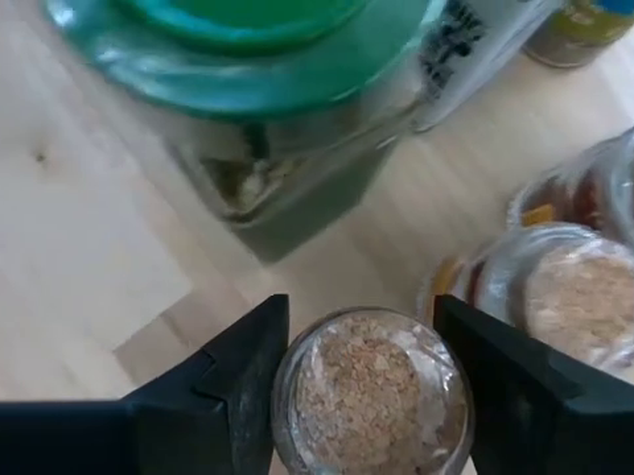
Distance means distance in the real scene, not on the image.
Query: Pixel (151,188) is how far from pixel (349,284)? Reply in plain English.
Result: From pixel (349,284) to pixel (151,188) it is 0.099 m.
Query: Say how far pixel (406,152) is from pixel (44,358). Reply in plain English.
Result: The estimated distance from pixel (44,358) to pixel (406,152) is 0.183 m.
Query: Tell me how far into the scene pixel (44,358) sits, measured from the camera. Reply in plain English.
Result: The camera is separated from pixel (44,358) by 0.180 m.
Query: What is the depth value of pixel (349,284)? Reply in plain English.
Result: The distance between the lens and pixel (349,284) is 0.191 m.
